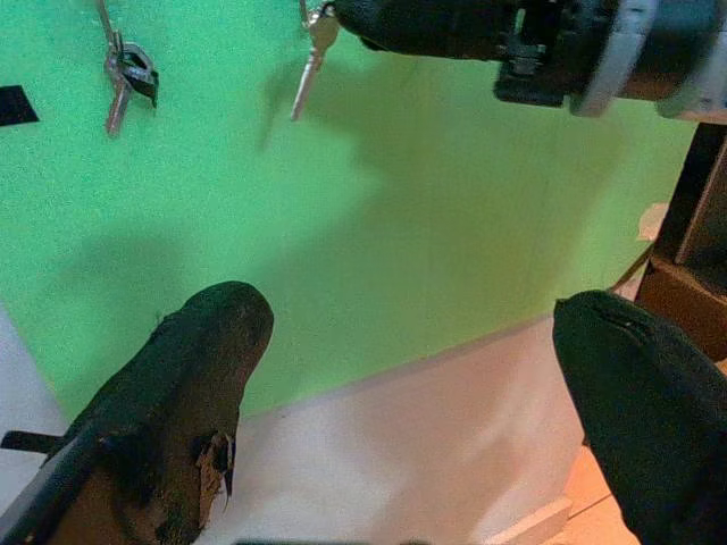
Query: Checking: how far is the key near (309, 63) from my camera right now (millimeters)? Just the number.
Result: 262
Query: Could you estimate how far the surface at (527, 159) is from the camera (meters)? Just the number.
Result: 0.372
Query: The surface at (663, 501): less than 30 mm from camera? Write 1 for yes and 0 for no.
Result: 0
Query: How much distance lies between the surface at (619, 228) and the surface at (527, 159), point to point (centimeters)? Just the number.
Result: 17.7
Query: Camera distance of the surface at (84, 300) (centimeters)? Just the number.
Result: 27.6
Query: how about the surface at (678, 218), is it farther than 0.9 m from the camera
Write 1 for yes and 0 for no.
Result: 0
